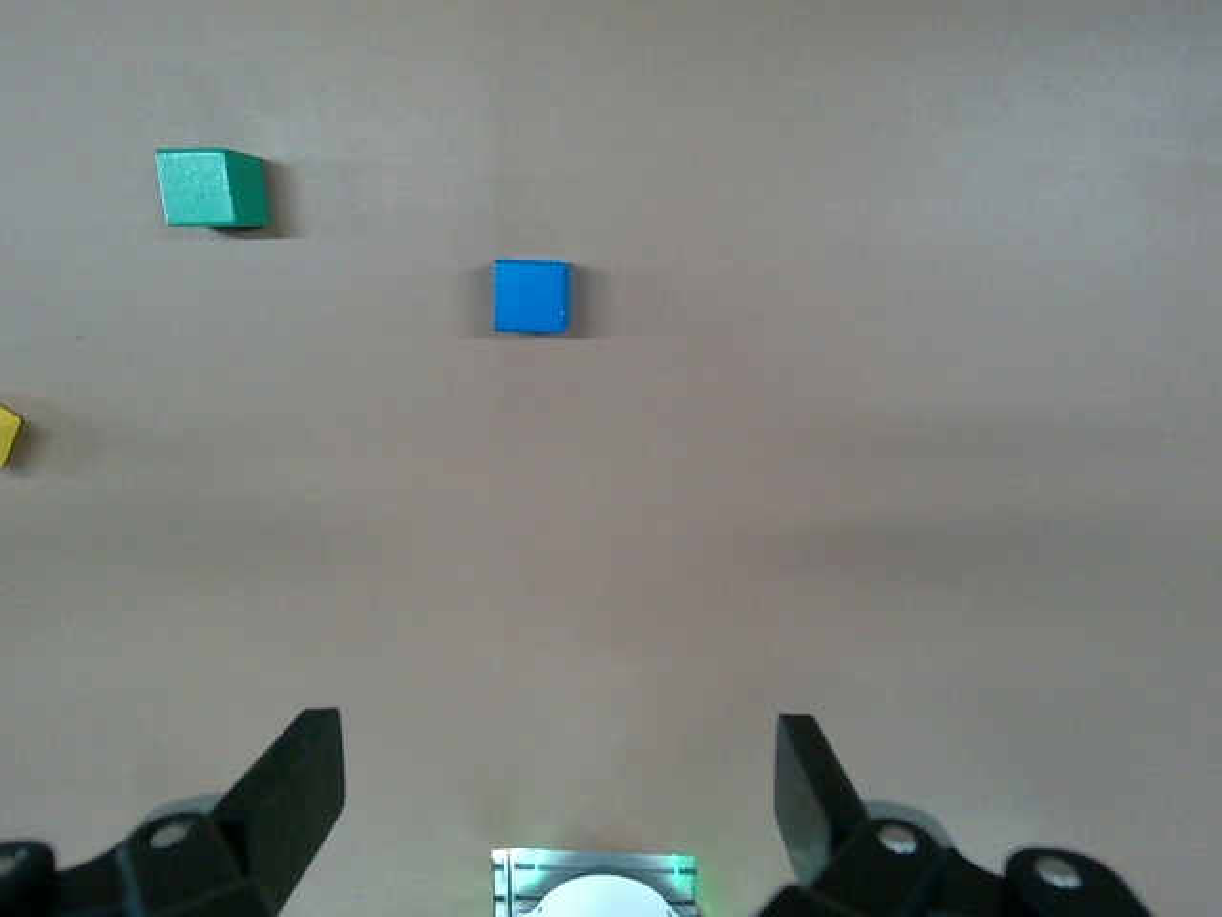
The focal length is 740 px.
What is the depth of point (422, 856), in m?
0.70
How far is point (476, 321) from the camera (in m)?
0.57
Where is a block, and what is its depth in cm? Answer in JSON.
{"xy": [214, 190], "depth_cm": 49.6}
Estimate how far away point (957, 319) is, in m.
0.56
